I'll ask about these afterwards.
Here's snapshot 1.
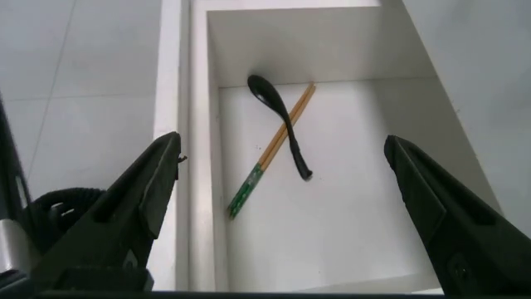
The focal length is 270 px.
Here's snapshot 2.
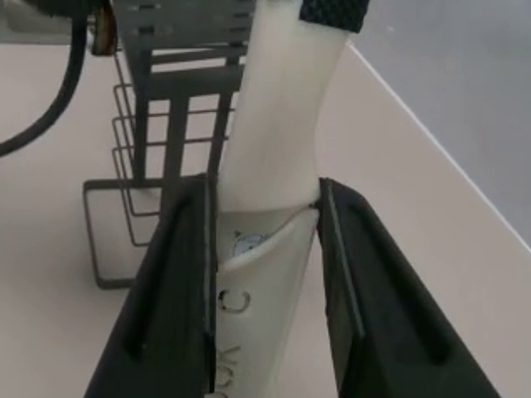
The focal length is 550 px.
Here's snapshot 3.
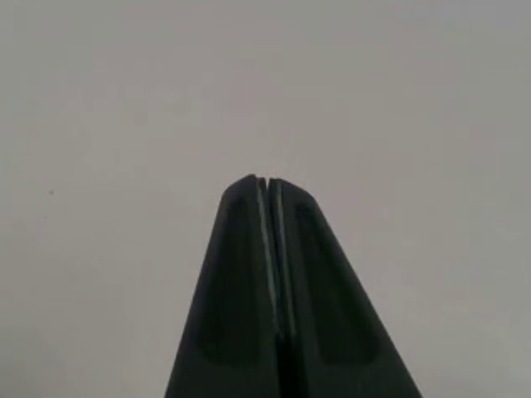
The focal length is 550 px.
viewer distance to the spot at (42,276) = 0.36 metres
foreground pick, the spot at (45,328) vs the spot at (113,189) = the spot at (45,328)
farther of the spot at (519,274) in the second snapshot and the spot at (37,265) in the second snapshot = the spot at (519,274) in the second snapshot
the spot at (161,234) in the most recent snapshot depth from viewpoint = 0.38 metres
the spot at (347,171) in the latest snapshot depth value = 0.43 metres
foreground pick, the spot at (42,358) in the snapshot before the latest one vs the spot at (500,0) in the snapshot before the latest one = the spot at (42,358) in the snapshot before the latest one
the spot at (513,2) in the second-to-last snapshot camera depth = 0.65 metres
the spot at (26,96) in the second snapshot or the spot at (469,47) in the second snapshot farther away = the spot at (469,47) in the second snapshot
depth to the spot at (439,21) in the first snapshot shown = 0.24 metres
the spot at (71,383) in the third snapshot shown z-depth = 0.31 metres
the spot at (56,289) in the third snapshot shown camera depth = 0.35 metres
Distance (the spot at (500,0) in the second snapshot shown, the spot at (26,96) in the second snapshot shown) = 0.56 metres
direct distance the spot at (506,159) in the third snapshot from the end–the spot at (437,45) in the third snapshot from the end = 0.12 metres
